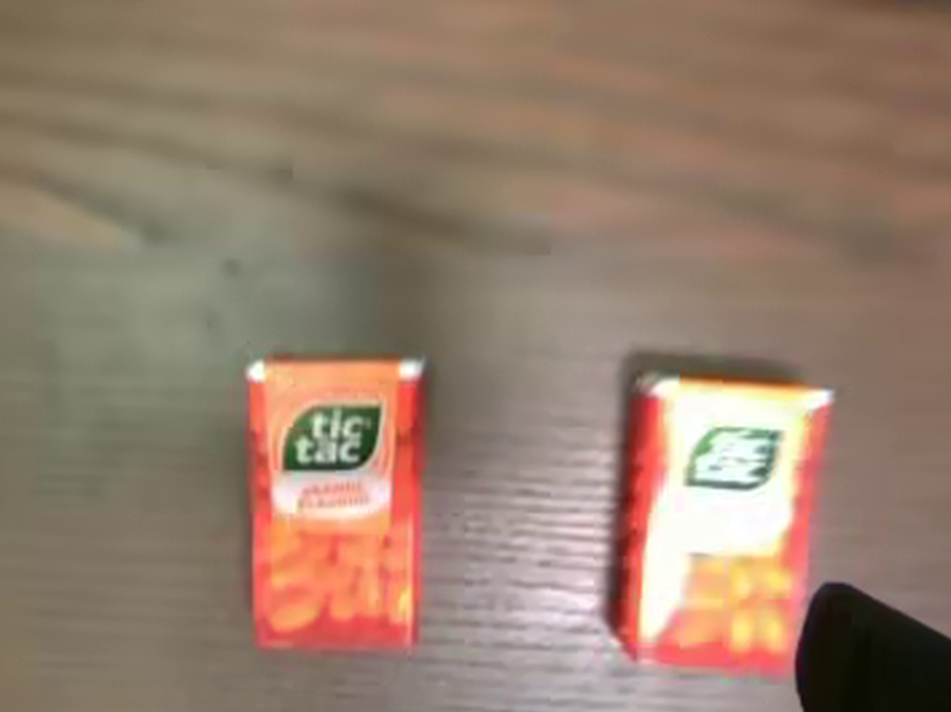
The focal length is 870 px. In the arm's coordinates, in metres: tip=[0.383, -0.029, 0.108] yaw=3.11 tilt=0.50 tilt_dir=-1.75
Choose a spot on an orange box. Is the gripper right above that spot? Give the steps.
Orange box: at (334, 407)
Where the gripper would land: (354, 488)
Gap right in the image ≈ -0.005 m
Gap up in the image ≈ 0.018 m
Image right, in the arm's axes = (cos(yaw), sin(yaw)) = (cos(3.11), sin(3.11)) = (-1.000, 0.032)
Image up, in the arm's axes = (-sin(yaw), cos(yaw)) = (-0.032, -1.000)
Move = gap right · image right + gap up · image up = -0.005 · (-1.000, 0.032) + 0.018 · (-0.032, -1.000) = (0.004, -0.018) m
New position = tip + move = (0.383, -0.029) + (0.004, -0.018) = (0.387, -0.047) m
Distance to move = √(0.004² + (-0.018)²) = 0.018 m
Lined up (within 0.02 m)? 0.018 < 0.02, so yes
